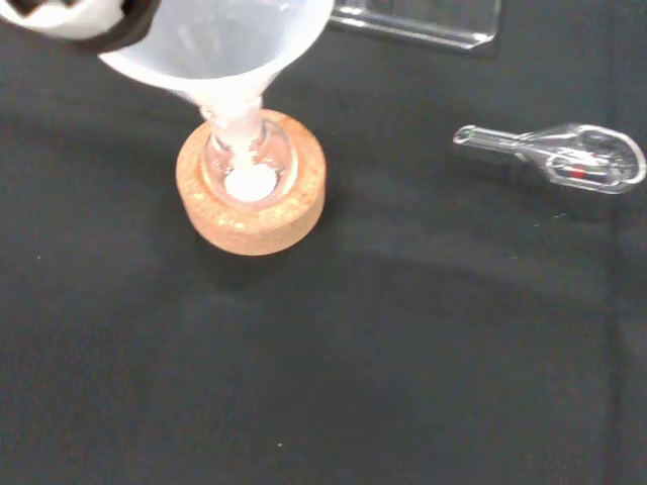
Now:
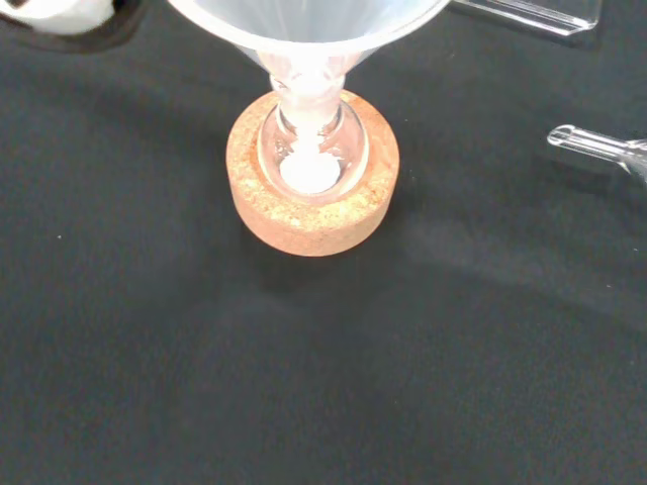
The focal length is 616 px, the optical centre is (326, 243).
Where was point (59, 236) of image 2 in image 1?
[38, 257]
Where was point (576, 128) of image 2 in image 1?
[477, 127]
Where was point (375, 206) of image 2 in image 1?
[306, 206]
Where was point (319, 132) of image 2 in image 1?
[251, 148]
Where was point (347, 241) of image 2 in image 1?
[286, 239]
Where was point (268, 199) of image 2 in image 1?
[214, 208]
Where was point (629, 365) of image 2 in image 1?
[532, 322]
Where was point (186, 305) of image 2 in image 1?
[152, 305]
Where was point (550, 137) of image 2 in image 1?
[455, 137]
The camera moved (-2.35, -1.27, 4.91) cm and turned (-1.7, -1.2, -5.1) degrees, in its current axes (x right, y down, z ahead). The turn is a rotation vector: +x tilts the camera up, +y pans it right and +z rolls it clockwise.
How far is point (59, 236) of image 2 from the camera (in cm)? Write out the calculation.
Same point in image 1: (38, 257)
Lens distortion: small
With the camera's turn undone = (38, 257) rotated by (1.7, 1.2, 5.1) degrees = (54, 214)
Parallax in y = 214 - 236 = -22 px
Pixels from centre = 214 - 243 = -29 px
Depth = (focal length × move down - pixels from centre × move ahead) / parallax = (616 × (-1.27) - (-29) × 4.91) / (-22) = (-782.32 - (-142.39)) / (-22) = -639.93 / (-22) = 29.1 cm
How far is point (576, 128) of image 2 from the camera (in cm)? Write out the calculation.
Same point in image 1: (477, 127)
Lens distortion: small
With the camera's turn undone = (477, 127) rotated by (1.7, 1.2, 5.1) degrees = (502, 122)
Parallax in x = 502 - 576 = -74 px
Pixels from centre = 502 - 326 = 176 px
Depth = (focal length × move right - pixels from centre × move ahead) / parallax = (616 × (-2.35) - 176 × 4.91) / (-74) = (-1447.6 - 864.16) / (-74) = -2311.76 / (-74) = 31.2 cm
